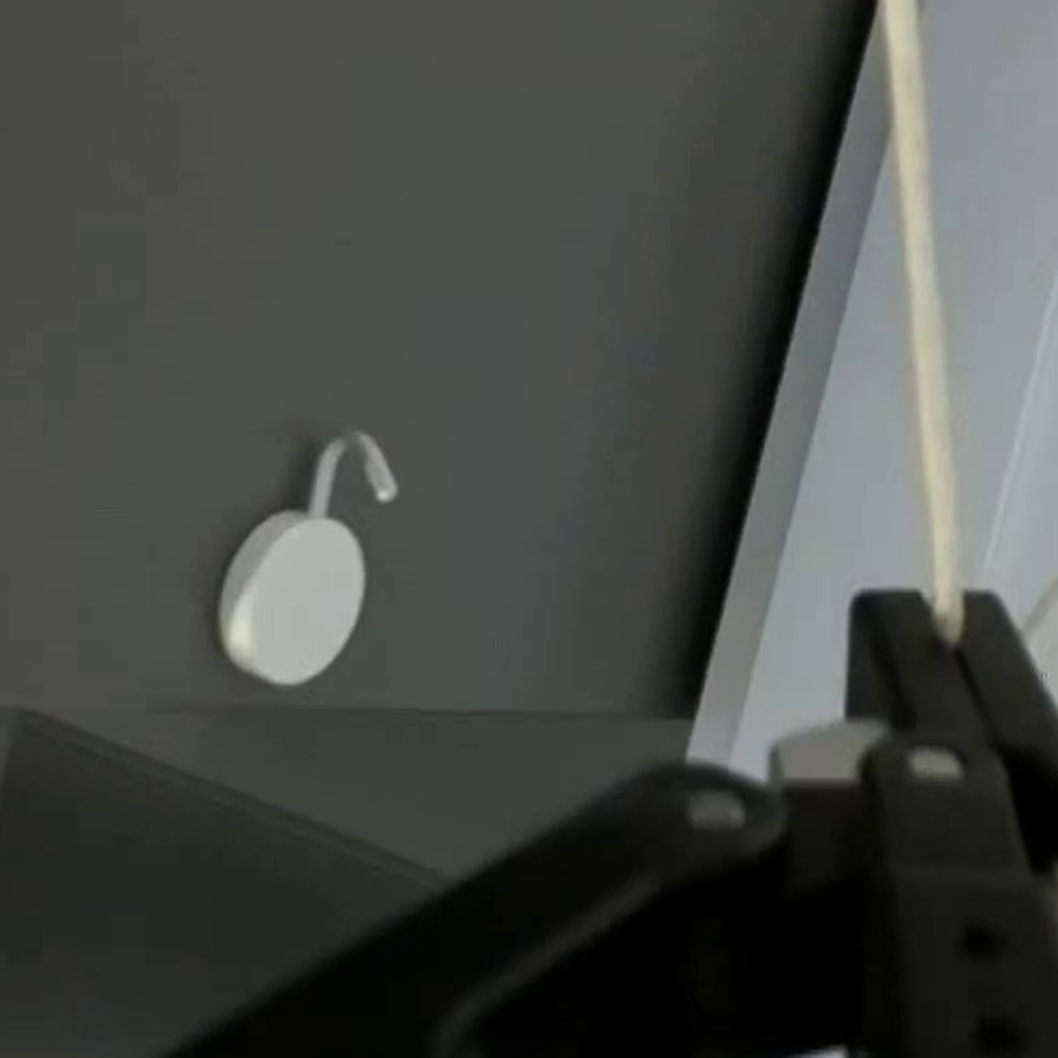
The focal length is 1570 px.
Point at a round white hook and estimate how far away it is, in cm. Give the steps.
Pixel: (292, 598)
Endpoints: (263, 682), (347, 432)
Apparent size = √((347 − 263)² + (682 − 432)²) = 264 px
True size ≈ 5.1 cm
Distance from the camera = focal length × true size ÷ apparent size = 1570 × 5.1 ÷ 264 = 30.3 cm
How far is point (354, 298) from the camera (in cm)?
30.7
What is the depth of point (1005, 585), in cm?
41.0
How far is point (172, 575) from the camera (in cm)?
28.2
